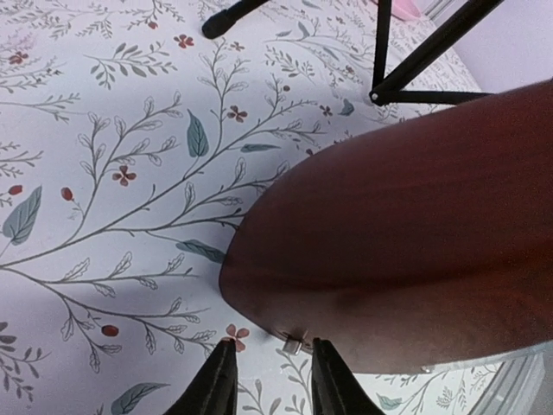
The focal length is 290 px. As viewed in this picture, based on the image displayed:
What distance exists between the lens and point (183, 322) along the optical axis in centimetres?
13.1

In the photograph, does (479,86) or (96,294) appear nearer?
(96,294)

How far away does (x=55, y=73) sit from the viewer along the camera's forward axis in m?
0.143

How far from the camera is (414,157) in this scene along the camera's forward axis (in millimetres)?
79

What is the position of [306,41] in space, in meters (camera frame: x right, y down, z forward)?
(0.033, -0.167, 0.271)

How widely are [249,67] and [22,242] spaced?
0.197m

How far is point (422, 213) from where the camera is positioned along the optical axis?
0.070 metres

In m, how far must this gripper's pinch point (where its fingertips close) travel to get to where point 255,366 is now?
0.056

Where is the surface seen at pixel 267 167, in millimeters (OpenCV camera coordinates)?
(-4, -23, 188)

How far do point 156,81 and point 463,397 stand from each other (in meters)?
0.364

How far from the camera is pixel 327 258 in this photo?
9.1 centimetres

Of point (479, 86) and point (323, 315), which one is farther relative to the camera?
point (479, 86)

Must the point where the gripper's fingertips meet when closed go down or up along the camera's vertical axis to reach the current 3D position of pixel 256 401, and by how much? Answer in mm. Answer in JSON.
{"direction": "down", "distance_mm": 51}

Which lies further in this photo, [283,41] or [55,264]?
[283,41]

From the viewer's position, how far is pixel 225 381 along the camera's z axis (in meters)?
0.074

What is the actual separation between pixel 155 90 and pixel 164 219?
0.088 meters

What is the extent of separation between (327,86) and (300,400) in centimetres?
24.7

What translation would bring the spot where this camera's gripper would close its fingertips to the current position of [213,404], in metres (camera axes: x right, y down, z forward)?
(-0.016, -0.001, -0.032)

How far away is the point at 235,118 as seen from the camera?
0.192m

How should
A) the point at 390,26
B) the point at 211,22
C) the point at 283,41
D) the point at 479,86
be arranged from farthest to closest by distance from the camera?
1. the point at 479,86
2. the point at 390,26
3. the point at 283,41
4. the point at 211,22

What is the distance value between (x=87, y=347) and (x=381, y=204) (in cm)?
13.6

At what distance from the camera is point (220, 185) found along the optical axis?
0.169 metres

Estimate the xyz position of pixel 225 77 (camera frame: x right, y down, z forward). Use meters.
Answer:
(-0.036, -0.093, 0.203)

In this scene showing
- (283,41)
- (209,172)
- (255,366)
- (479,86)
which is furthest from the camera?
(479,86)

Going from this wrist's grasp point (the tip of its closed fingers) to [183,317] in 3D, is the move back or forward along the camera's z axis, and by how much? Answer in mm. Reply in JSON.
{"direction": "forward", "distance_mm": 39}

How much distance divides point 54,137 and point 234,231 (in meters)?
0.118

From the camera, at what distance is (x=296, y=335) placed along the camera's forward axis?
12.6 centimetres
